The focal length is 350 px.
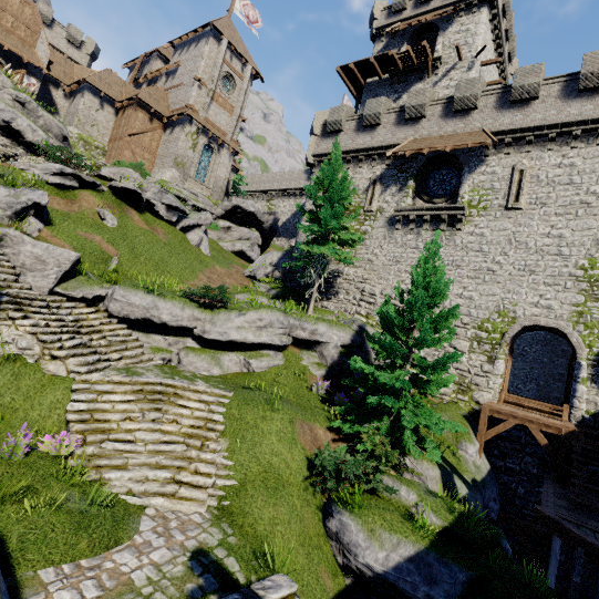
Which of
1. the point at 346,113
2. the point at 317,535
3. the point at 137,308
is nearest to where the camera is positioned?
the point at 317,535

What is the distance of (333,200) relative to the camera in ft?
64.6

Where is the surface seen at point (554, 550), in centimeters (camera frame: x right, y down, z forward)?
(801, 789, 1075)

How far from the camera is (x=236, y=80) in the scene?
36.0m

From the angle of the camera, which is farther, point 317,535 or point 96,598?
point 317,535

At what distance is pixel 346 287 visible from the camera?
22.2m

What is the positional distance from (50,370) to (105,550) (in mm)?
5652

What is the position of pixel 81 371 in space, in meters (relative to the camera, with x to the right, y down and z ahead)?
(-6.00, 1.99, 10.14)

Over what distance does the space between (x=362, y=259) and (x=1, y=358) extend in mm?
17969

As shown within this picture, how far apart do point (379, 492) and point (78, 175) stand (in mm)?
19850

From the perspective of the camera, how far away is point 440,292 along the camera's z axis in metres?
11.6

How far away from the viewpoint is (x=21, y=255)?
13.0 meters

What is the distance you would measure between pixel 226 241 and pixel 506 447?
25.2 metres

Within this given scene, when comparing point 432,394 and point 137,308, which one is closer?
point 432,394

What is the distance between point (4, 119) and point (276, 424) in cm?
2364

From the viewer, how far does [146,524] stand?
23.8 ft

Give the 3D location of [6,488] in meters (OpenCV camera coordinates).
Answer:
(-5.38, 3.48, 6.83)

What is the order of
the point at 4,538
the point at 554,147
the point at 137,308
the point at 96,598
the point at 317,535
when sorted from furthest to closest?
1. the point at 554,147
2. the point at 137,308
3. the point at 317,535
4. the point at 4,538
5. the point at 96,598

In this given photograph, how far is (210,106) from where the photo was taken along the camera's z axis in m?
34.3

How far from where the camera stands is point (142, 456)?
28.8 ft

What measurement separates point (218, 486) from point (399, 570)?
448 cm

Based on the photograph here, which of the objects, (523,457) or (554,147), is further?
(554,147)

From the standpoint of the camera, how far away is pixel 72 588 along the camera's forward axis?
545 cm
